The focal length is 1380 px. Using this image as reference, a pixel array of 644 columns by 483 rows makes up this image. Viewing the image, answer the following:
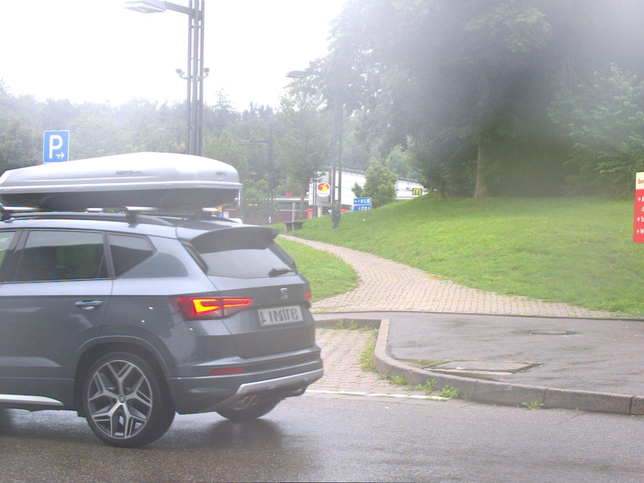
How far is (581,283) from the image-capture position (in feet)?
86.1

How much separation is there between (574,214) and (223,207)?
28.8 m

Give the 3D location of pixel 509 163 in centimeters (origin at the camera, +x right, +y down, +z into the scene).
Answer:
(619, -257, 4556)

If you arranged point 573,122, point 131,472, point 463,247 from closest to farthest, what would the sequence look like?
point 131,472 < point 463,247 < point 573,122

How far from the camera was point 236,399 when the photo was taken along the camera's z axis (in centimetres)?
889

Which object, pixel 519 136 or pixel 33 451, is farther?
pixel 519 136

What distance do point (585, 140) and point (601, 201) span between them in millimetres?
7576

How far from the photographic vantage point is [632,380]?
11965 millimetres

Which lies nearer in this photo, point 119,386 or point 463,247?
point 119,386

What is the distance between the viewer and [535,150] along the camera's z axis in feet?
166

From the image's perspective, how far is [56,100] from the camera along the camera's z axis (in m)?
25.3

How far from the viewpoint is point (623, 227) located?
3205 cm

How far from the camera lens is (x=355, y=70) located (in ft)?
145

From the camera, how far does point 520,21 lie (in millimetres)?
40708

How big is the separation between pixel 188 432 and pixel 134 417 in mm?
478

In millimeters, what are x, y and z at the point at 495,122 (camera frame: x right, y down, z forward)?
(5684, -3854, 45168)

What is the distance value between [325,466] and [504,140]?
125ft

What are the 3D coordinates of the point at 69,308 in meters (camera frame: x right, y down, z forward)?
(-1.70, 0.45, 9.30)

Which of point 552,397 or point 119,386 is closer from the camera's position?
point 119,386

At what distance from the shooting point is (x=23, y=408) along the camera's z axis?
9649 millimetres

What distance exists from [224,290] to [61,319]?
1.28 meters

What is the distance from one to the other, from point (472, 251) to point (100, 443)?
21.4 meters

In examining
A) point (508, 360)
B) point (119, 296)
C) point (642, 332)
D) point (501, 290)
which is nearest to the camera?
point (119, 296)
